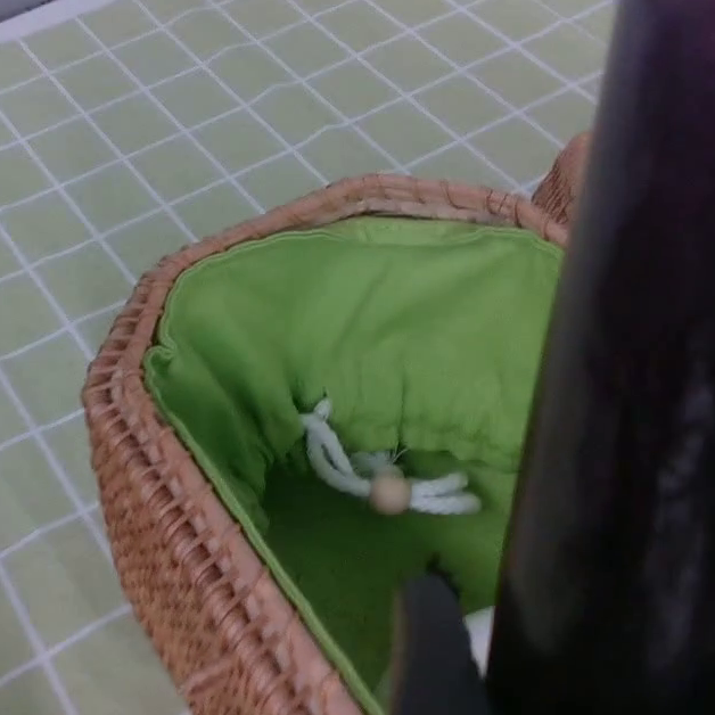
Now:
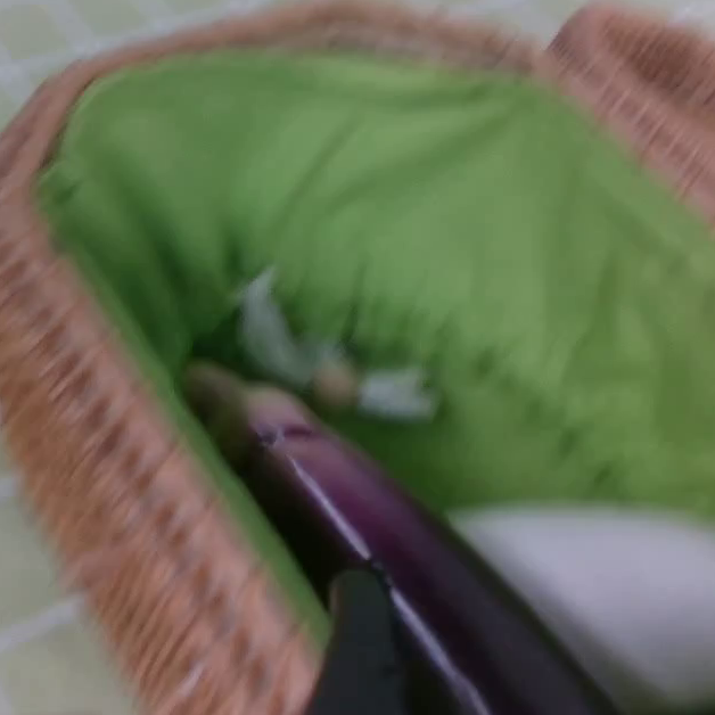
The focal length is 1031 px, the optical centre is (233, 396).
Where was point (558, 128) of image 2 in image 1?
[560, 263]
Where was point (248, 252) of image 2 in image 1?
[309, 385]
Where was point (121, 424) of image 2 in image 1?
[220, 558]
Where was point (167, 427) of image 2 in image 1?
[256, 557]
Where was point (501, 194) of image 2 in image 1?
[522, 319]
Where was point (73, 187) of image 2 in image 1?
[171, 359]
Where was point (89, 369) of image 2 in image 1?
[193, 514]
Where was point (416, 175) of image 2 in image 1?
[448, 310]
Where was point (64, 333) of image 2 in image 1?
[172, 485]
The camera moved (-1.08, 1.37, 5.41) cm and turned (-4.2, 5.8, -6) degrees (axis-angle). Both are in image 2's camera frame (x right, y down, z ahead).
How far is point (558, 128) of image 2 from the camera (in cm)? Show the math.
In image 1: (560, 263)
Lens distortion: small
With the camera's turn undone = (560, 263) rotated by (4.2, -5.8, 6) degrees = (467, 219)
Parallax in x = 467 − 558 = -91 px
Pixels from centre = 467 − 233 = 234 px
Depth = (focal length × move right − pixels from centre × move ahead) ÷ parallax = (1031 × (-1.08) − 234 × 5.41) ÷ (-91) = (-1113.48 − 1265.94) ÷ (-91) = -2379.42 ÷ (-91) = 26.1 cm
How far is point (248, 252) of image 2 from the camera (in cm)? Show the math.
In image 1: (309, 385)
Lens distortion: small
With the camera's turn undone = (309, 385) rotated by (4.2, -5.8, 6) degrees = (209, 312)
Parallax in y = 312 − 252 = 60 px
Pixels from centre = 312 − 396 = -84 px
Depth = (focal length × move down − pixels from centre × move ahead) ÷ parallax = (1031 × 1.37 − (-84) × 5.41) ÷ 60 = (1412.47 − (-454.44)) ÷ 60 = 1866.91 ÷ 60 = 31.1 cm
